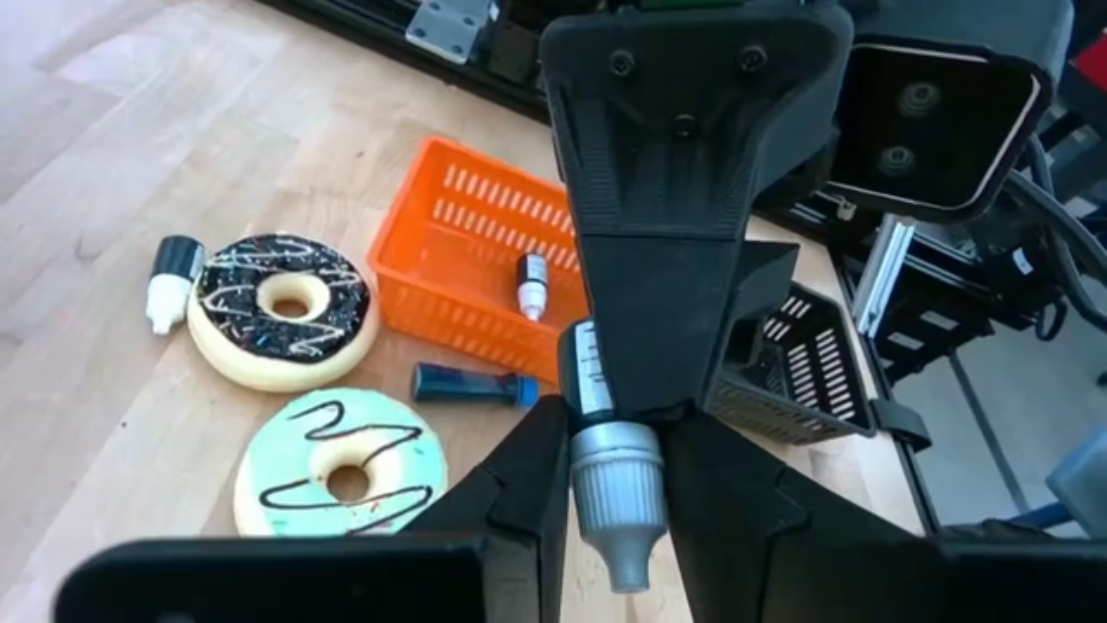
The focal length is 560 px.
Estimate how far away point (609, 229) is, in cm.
10.6
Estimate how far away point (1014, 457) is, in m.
1.732
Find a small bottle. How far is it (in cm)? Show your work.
Pixel: (179, 260)
Opposite edges: (154, 333), (186, 237)
Span in the image = √((186 − 154)² + (333 − 237)²) = 101 px
Actual span ≈ 4.8 cm
Distance = focal length × actual span ÷ span in the image = 560 × 4.8 ÷ 101 = 26.6 cm
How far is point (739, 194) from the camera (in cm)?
10.3
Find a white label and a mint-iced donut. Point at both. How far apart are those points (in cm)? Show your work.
White label: at (590, 369), depth ≈ 10.1 cm
Mint-iced donut: at (339, 426), depth ≈ 23.4 cm
Offset in the image plane ≈ 10.4 cm
Depth offset = 23.4 − 10.1 = 13.3 cm
Distance = √(offset in the image plane² + depth offset²) = √(10.4² + 13.3²) = 16.9 cm
